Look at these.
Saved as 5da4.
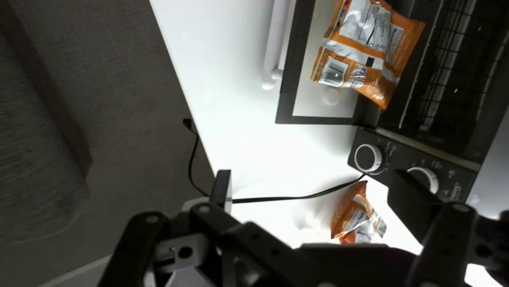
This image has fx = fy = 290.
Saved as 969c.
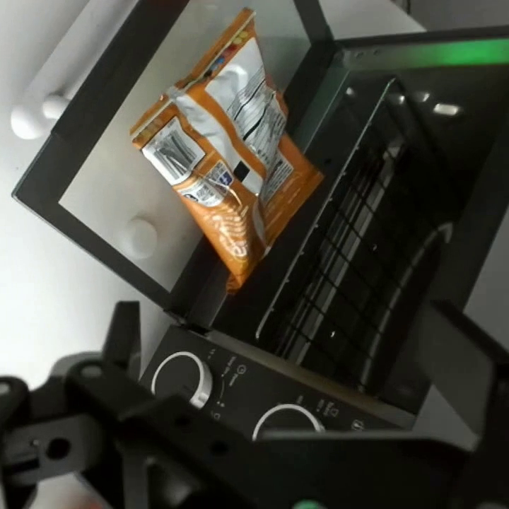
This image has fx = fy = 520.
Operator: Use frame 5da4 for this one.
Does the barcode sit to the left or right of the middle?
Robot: right
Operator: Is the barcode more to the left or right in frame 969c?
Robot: left
